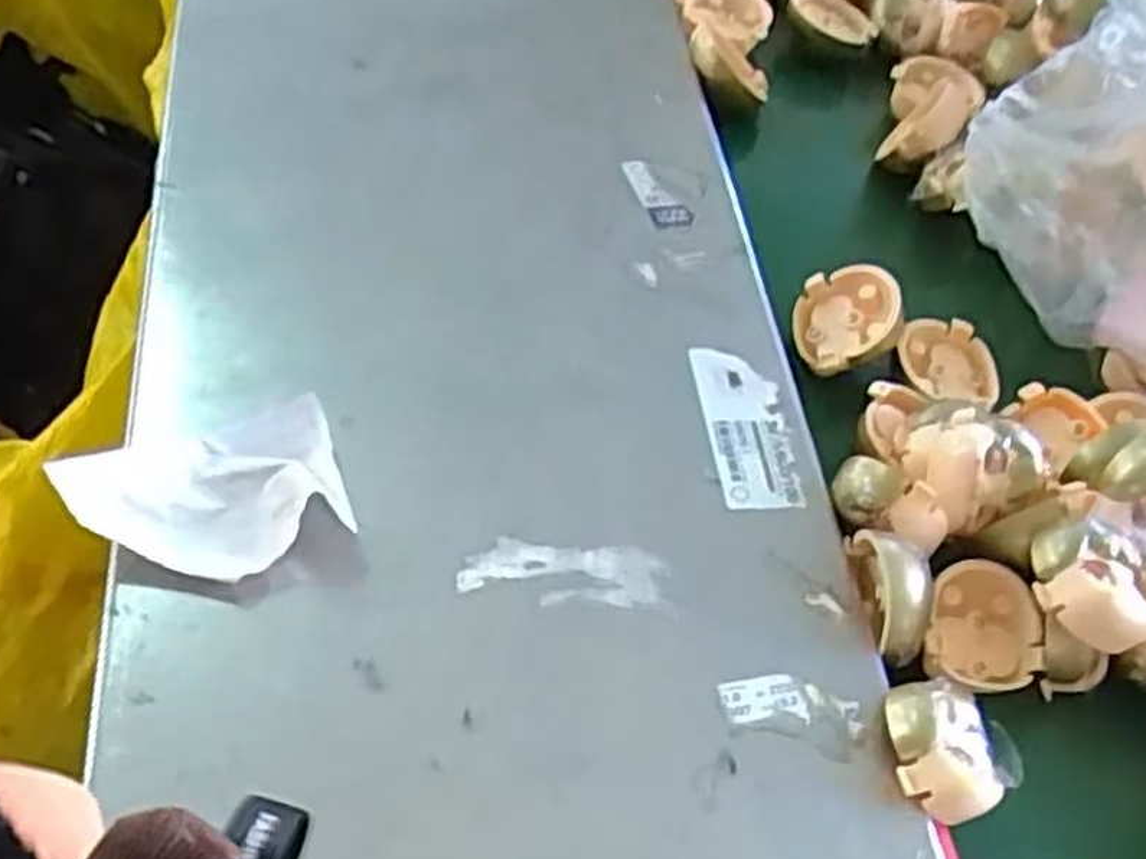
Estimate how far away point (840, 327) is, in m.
0.457
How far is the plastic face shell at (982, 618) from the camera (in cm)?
39.3
